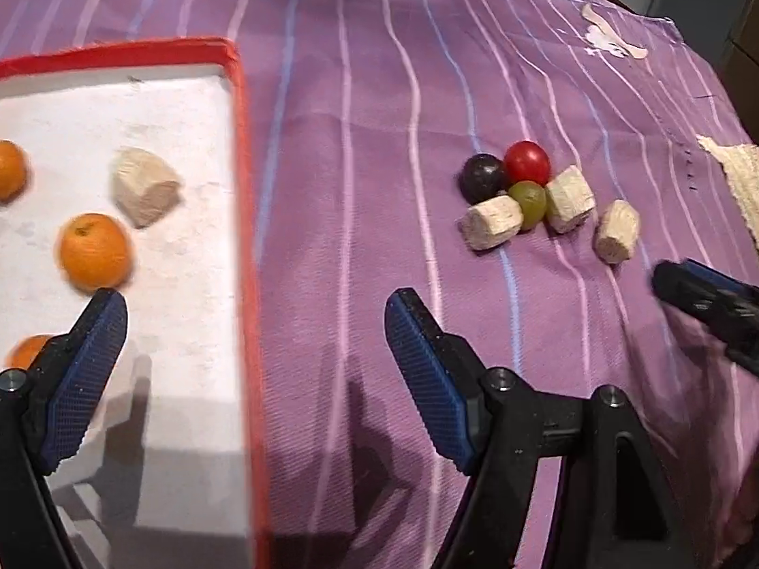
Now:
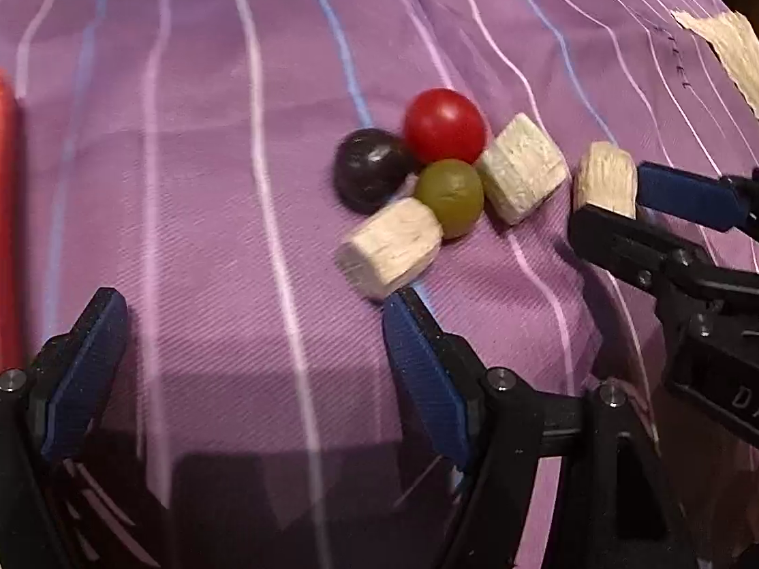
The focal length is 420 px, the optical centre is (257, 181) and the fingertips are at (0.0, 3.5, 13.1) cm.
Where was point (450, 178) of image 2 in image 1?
[529, 190]
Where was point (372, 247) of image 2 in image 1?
[486, 213]
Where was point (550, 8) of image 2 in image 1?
[603, 112]
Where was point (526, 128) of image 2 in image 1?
[574, 173]
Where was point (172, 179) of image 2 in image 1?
[358, 154]
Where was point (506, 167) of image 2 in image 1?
[560, 193]
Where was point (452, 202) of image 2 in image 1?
[529, 202]
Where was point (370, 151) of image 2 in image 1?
[486, 166]
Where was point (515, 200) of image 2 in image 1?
[563, 212]
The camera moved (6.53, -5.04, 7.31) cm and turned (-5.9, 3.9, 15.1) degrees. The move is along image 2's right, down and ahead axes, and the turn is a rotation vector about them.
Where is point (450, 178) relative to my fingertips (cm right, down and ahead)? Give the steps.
In image 1: (529, 190)
Lens distortion: too large to triangulate
Estimated depth ≈ 12.3 cm
Right of the camera ≈ 6.1 cm
Down from the camera ≈ -0.1 cm
From the fingertips = (right, down, depth) − fingertips = (6.1, -0.1, 12.3) − (0.0, 3.5, 13.1) = (6.1, -3.6, -0.8) cm
Would closing now pinch that exact spot? no
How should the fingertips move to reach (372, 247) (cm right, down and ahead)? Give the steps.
In image 1: (486, 213)
Lens distortion: significant, but it mostly cancels in the depth
Corrected for the turn = (486, 213) rotated by (5.9, -3.9, -15.1) degrees = (446, 115)
Shift in y = 115 − 247 = -132 px
Pixels from centre = 115 − 181 = -66 px
Depth = (focal length × move down − pixels from centre × move ahead) ÷ shift = (420 × (-5.04) − (-66) × 7.31) ÷ (-132) = (-2116.8 − (-482.46)) ÷ (-132) = -1634.34 ÷ (-132) = 12.4 cm
Right of the camera = (x − centre x) × depth ÷ focal length = (372 − 257) × 12.4 ÷ 420 = 3.4 cm
Down from the camera = (y − centre y) × depth ÷ focal length = (247 − 181) × 12.4 ÷ 420 = 1.9 cm
From the fingertips = (right, down, depth) − fingertips = (3.4, 1.9, 12.4) − (0.0, 3.5, 13.1) = (3.4, -1.6, -0.7) cm
Would closing now pinch that exact spot? maybe
